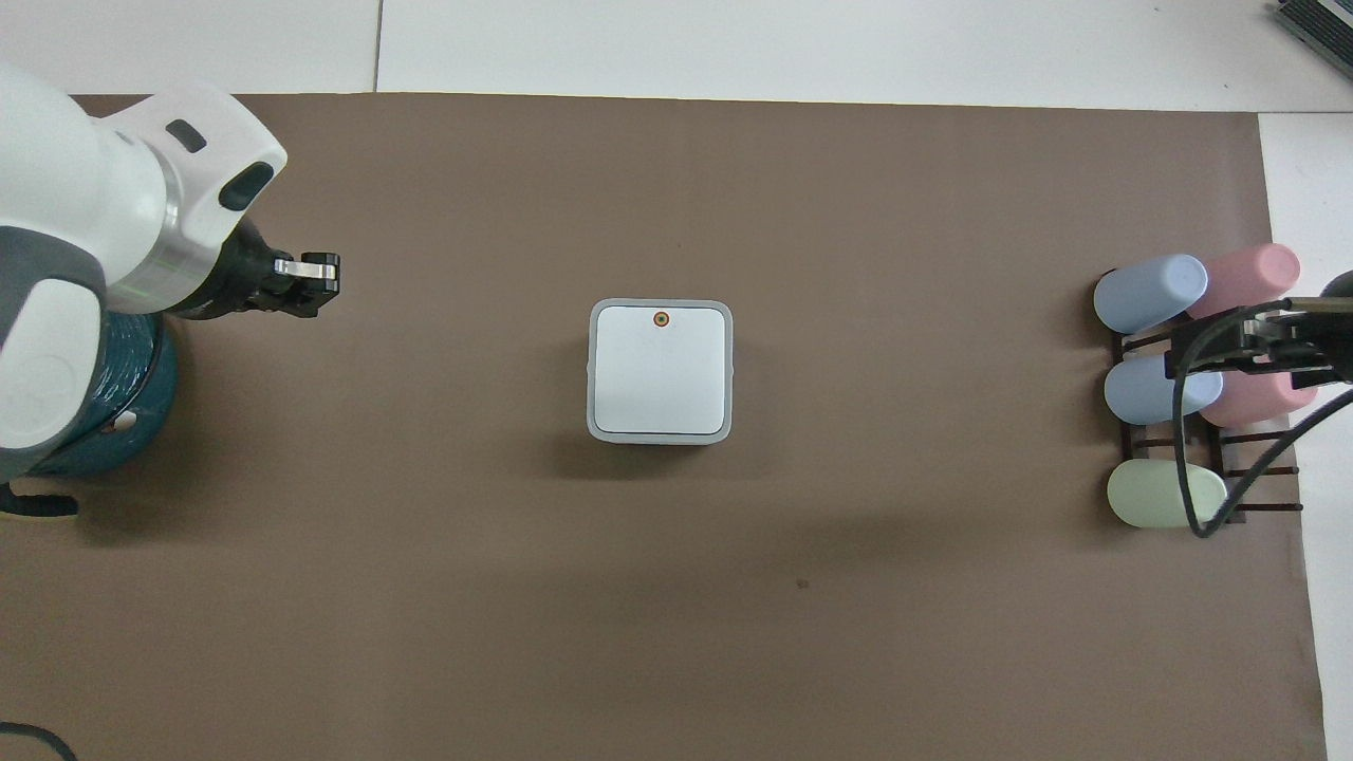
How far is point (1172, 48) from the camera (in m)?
0.95
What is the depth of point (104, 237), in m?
0.33
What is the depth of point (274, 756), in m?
0.81
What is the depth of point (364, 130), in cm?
92.6
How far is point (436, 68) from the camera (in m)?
0.94
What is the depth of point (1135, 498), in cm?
80.5
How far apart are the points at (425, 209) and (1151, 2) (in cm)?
99.4
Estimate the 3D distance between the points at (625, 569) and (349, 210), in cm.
55.6
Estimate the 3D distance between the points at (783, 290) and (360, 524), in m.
0.58
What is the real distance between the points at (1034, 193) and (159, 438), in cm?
111.2
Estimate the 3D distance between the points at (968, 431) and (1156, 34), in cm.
59.4
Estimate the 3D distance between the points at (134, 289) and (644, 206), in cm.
61.9
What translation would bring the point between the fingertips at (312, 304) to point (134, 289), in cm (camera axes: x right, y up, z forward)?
2.1, -1.5, -22.0
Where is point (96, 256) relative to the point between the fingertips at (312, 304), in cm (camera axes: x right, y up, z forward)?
2.9, -0.4, -25.3
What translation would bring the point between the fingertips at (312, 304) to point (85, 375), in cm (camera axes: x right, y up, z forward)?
3.7, -5.9, -26.9
